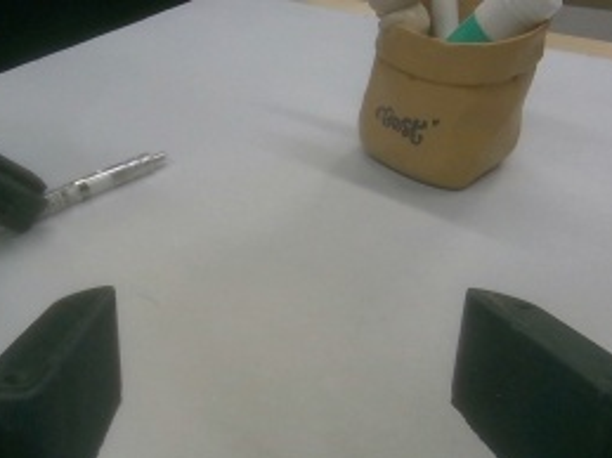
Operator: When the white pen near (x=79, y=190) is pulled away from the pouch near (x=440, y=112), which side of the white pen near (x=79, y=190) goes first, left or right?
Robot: Left
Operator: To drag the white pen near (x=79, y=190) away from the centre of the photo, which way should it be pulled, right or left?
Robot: Left
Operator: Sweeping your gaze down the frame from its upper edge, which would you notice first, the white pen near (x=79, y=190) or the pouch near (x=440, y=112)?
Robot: The pouch
